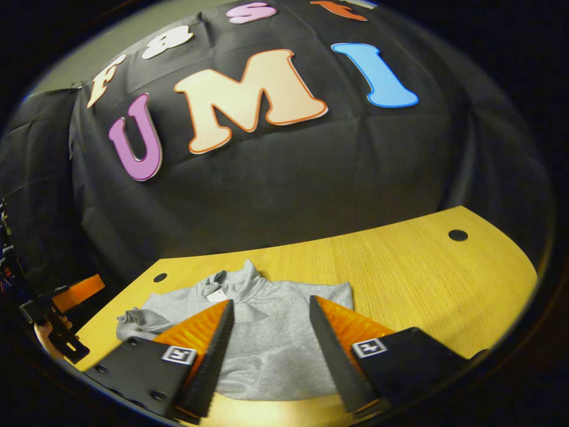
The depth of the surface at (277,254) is 20.2 in.
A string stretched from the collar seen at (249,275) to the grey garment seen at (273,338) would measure 6.7 in.
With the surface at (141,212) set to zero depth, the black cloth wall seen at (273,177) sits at -2.9 in.
